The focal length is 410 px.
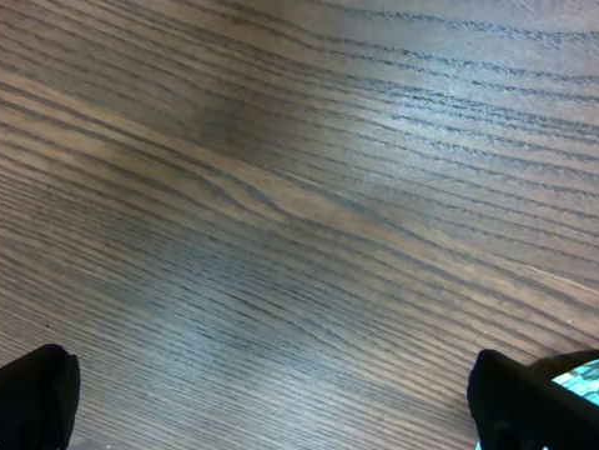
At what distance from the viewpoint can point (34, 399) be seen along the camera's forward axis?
7.7 cm

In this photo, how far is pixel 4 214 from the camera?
0.548 ft

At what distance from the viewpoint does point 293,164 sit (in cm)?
15.8

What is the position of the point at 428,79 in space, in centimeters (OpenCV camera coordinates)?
(4.6, -5.2, 14.8)

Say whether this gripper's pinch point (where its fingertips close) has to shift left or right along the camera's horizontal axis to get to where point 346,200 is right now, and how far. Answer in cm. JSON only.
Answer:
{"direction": "right", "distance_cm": 2.7}

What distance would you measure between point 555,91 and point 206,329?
0.538 feet

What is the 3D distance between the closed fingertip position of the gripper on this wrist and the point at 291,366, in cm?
9.3

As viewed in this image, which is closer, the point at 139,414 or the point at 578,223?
the point at 578,223

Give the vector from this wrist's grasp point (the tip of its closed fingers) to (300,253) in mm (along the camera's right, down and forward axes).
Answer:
(9, -22, 73)

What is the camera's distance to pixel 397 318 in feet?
0.572

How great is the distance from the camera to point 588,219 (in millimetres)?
160

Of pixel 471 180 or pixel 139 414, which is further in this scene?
pixel 139 414

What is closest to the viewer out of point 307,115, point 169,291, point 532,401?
point 532,401

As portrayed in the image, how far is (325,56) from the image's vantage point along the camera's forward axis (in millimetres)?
147

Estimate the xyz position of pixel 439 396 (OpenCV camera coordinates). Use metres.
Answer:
(0.062, 0.076, 0.184)

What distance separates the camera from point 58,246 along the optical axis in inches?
6.71

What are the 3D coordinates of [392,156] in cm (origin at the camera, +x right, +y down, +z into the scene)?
(3.5, -2.6, 15.6)

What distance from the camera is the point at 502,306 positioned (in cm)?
17.1

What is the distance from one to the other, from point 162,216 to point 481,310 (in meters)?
0.137

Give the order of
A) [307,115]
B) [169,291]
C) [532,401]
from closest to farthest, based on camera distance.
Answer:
[532,401]
[307,115]
[169,291]

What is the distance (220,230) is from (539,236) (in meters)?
0.125

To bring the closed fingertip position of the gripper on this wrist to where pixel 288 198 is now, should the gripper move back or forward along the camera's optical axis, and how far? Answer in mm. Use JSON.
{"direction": "forward", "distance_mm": 67}

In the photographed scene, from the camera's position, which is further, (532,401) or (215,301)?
(215,301)

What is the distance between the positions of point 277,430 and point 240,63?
0.165m

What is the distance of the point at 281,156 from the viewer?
0.516ft

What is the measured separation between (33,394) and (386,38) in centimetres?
14.7

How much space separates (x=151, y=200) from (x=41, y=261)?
62mm
